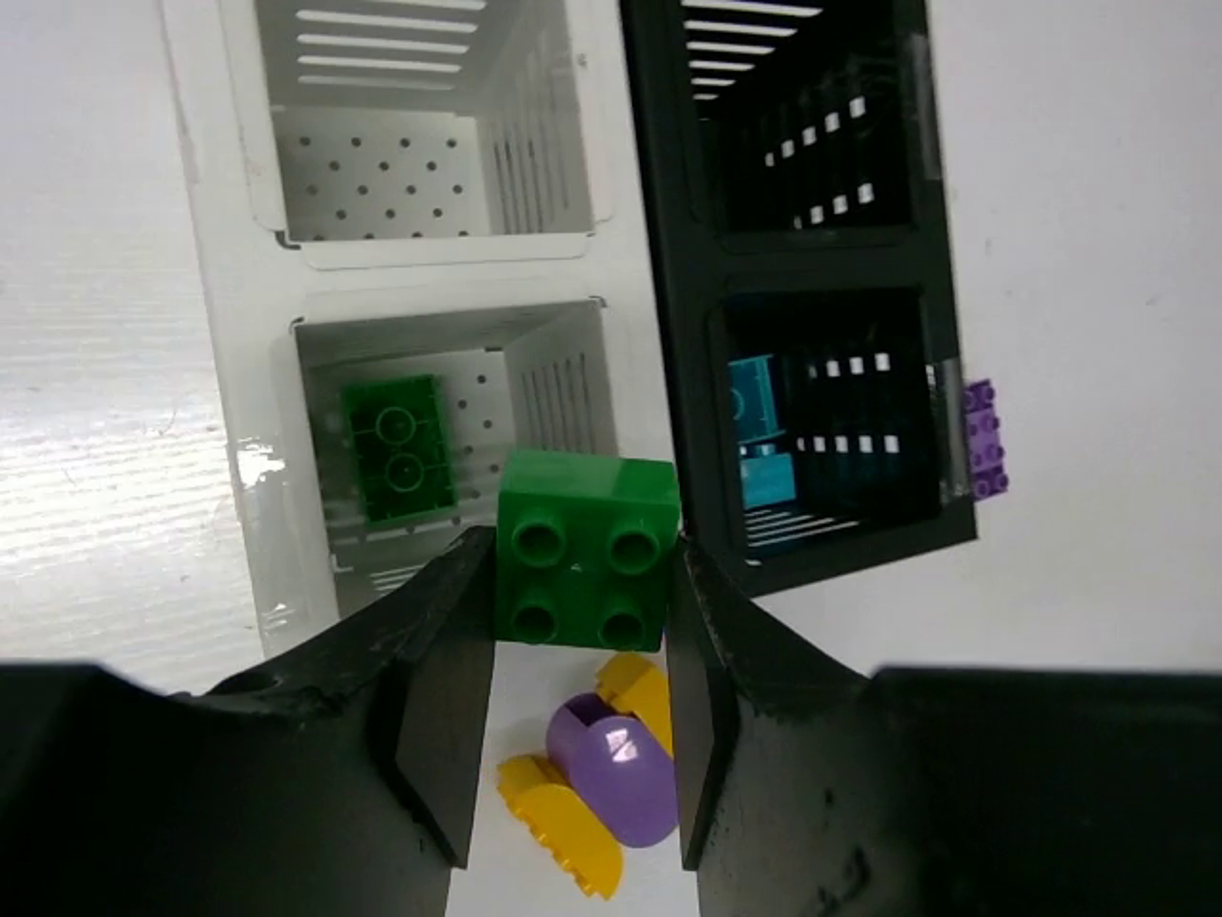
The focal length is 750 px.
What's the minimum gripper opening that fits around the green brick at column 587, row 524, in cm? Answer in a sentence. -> I'd say 3.0cm.
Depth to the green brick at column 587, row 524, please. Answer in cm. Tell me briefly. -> Depth: 13.3cm.
